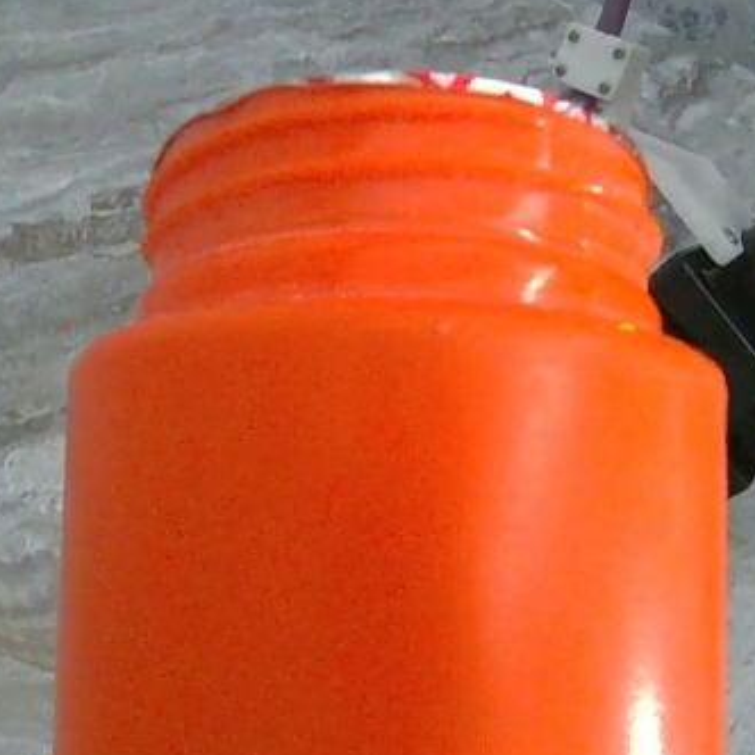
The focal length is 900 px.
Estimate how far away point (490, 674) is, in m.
0.054
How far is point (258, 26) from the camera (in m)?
0.517
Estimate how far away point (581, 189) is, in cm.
6.3
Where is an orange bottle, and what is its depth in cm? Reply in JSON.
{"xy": [396, 594], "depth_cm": 5.3}
